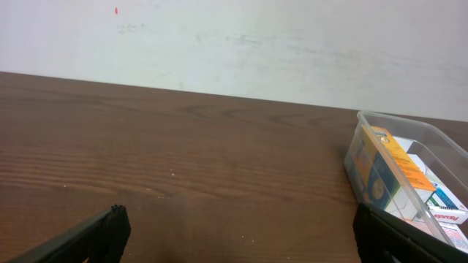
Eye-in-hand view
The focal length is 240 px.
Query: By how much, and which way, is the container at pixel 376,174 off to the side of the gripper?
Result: right 190 millimeters
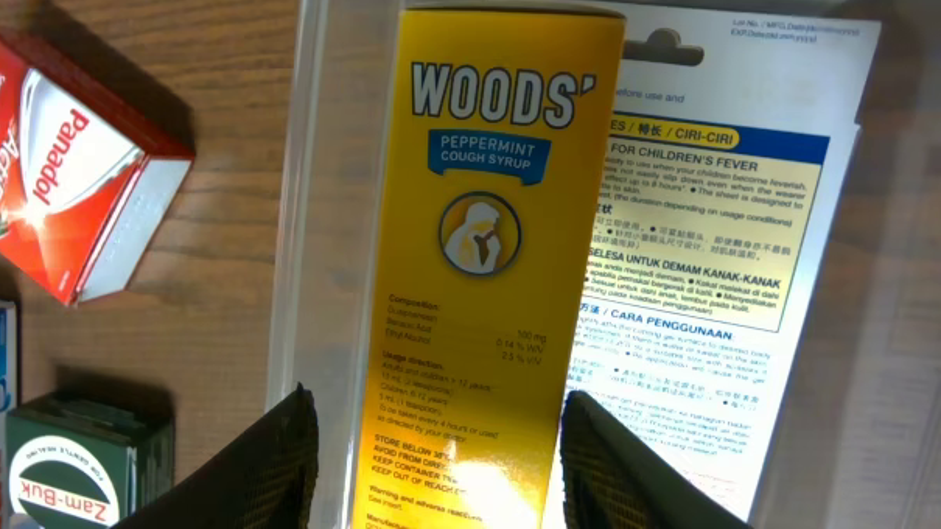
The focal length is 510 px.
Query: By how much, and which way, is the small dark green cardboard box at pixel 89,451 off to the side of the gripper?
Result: left 141 millimeters
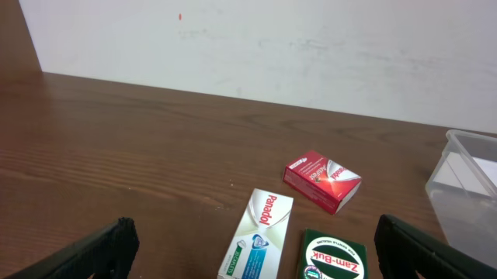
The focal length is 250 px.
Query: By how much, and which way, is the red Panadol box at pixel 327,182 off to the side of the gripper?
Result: right 103 millimeters
